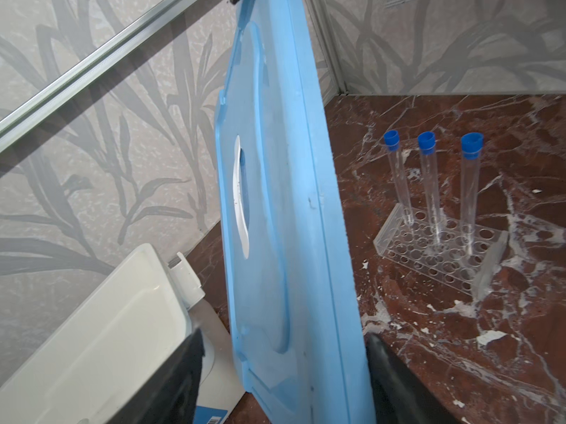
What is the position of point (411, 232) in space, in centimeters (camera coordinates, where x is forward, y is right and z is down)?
(37.0, 19.7, 3.0)

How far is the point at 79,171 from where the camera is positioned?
1.577 feet

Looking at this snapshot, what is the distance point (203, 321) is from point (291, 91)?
0.342 meters

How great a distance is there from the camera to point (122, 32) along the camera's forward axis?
43.1cm

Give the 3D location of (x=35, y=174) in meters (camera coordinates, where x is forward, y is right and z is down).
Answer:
(0.445, -0.459, -0.065)

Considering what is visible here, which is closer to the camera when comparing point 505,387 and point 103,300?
point 505,387

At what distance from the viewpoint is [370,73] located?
702mm

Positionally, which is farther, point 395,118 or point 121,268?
point 395,118

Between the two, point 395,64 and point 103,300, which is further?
point 395,64

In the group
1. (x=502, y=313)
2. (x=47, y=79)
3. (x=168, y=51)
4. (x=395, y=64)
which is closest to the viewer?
(x=502, y=313)

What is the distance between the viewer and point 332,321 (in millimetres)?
73

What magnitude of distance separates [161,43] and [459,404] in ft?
2.343

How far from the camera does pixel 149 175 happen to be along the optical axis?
559 mm

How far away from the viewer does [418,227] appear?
37.0cm

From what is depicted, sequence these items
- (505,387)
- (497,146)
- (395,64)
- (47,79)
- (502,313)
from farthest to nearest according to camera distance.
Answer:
(395,64), (47,79), (497,146), (502,313), (505,387)

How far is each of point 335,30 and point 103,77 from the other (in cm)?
59.3

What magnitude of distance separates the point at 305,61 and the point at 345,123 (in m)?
0.589

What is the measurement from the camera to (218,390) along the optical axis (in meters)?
0.300

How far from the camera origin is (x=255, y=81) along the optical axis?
0.131 metres

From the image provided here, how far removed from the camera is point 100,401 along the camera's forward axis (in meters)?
0.415

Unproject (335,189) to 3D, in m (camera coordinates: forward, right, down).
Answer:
(0.082, 0.018, -0.007)

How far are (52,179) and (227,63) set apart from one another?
433 mm

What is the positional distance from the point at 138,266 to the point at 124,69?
0.366 metres
